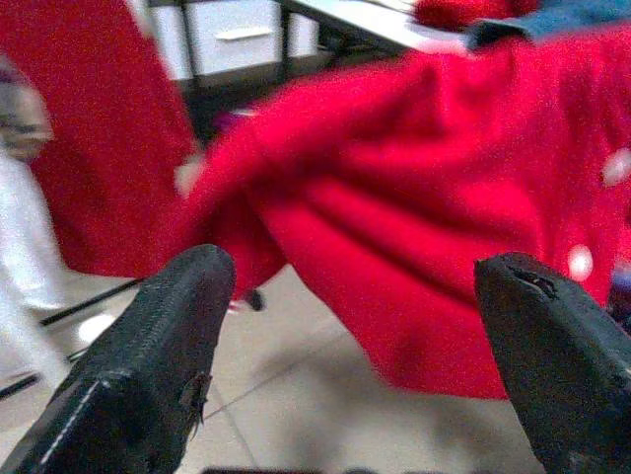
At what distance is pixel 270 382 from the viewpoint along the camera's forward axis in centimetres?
92.0

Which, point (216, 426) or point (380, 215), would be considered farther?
point (216, 426)

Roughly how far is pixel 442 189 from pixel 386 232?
1.14 inches

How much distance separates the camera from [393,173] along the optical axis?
0.15 meters

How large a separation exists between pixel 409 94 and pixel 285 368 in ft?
2.91

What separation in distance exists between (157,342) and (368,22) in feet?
1.88

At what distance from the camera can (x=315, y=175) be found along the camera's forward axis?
0.536 feet

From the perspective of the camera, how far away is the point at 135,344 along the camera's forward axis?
6.2cm

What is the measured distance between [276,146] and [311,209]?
34 mm

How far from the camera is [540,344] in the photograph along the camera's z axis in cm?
7.4

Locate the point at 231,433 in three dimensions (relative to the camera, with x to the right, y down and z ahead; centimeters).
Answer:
(-18.7, 41.7, 84.8)

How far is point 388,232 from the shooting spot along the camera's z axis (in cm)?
16.5

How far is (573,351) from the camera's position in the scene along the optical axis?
6.5cm

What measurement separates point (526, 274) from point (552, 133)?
0.299 feet

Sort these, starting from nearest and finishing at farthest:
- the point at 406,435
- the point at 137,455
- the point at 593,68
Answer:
the point at 137,455, the point at 593,68, the point at 406,435

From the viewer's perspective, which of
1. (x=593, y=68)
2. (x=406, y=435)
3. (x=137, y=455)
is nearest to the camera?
(x=137, y=455)

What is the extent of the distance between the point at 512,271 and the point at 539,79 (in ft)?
0.29

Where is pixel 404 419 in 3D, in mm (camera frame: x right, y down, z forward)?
(187, 397, 869)

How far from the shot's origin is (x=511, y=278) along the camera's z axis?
0.270 ft

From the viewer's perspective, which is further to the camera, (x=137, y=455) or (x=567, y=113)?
(x=567, y=113)

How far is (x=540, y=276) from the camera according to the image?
7.8 centimetres

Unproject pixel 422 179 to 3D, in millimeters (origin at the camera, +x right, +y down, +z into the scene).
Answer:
(38, -21, 148)

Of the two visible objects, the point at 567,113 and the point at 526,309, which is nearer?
the point at 526,309
